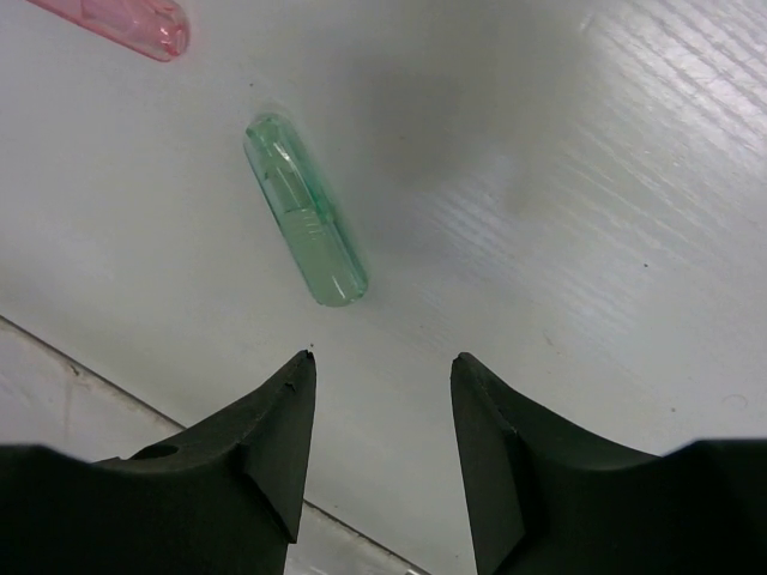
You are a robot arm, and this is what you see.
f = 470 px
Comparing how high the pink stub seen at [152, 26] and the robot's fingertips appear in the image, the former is higher.
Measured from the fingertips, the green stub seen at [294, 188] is 8.4cm away.
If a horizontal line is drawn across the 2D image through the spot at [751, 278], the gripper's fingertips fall below it.
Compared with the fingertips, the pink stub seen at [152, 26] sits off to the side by 8.4cm left.
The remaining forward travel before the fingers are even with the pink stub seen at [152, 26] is 10.6cm.
